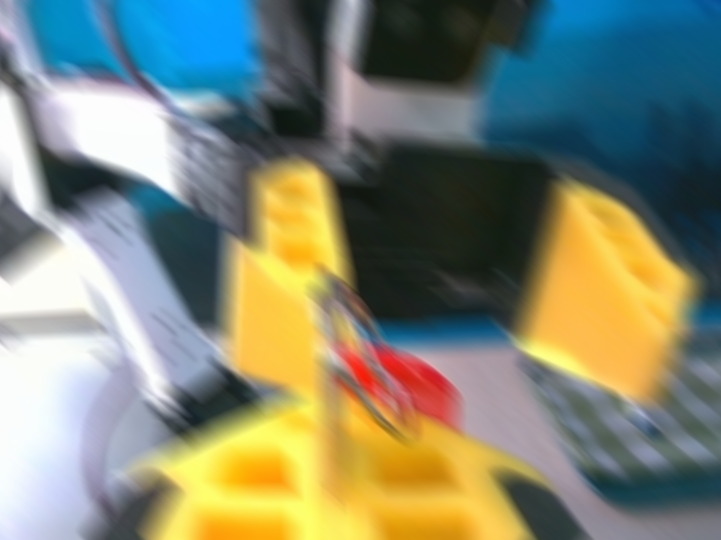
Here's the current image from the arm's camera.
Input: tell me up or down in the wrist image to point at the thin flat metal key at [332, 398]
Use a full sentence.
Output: In image space, the end effector points at the thin flat metal key at [332, 398] after moving up.
